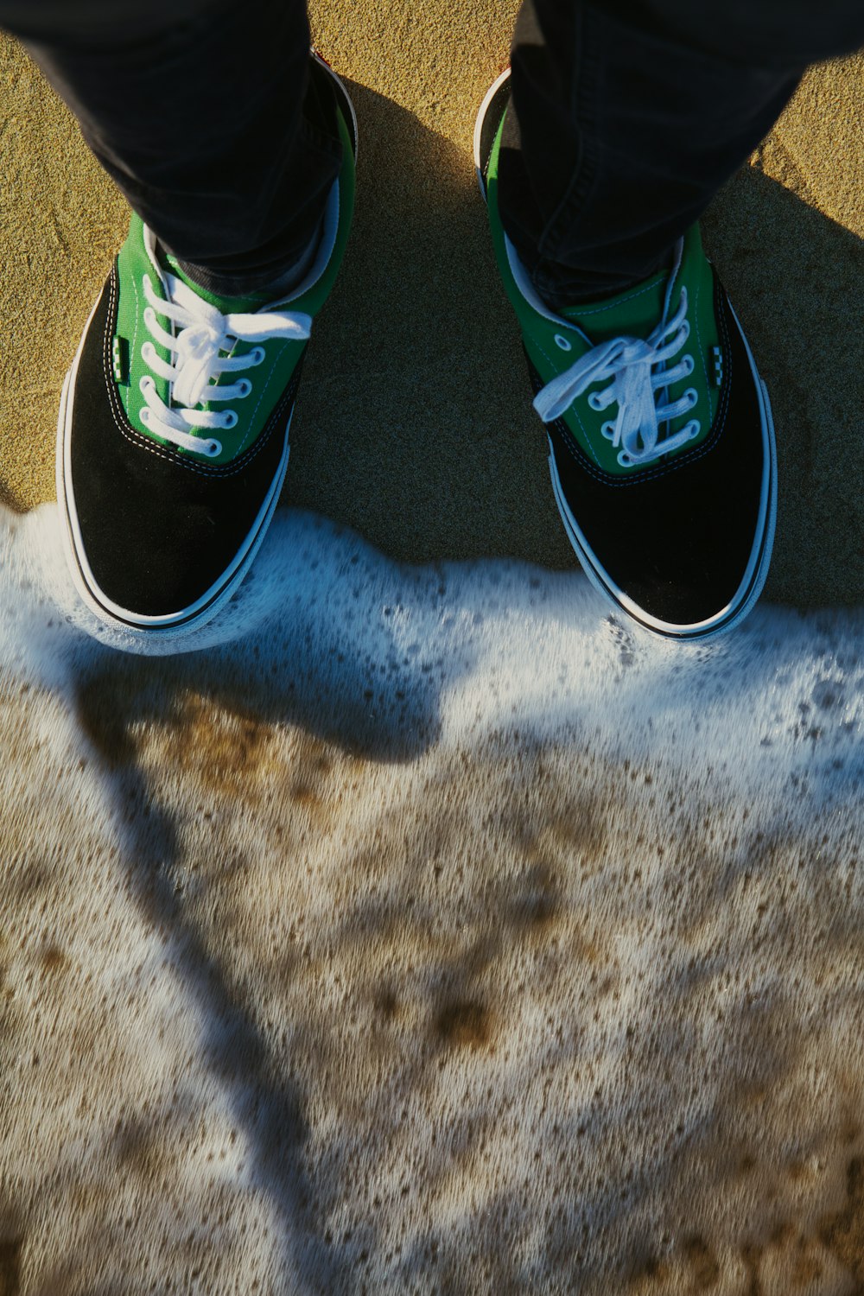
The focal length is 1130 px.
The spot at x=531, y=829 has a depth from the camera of 597 mm.
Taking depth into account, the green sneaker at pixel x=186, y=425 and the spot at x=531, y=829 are 270 mm apart.
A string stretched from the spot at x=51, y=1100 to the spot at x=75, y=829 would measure 141 mm.
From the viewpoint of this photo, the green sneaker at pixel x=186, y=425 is 511 mm away.
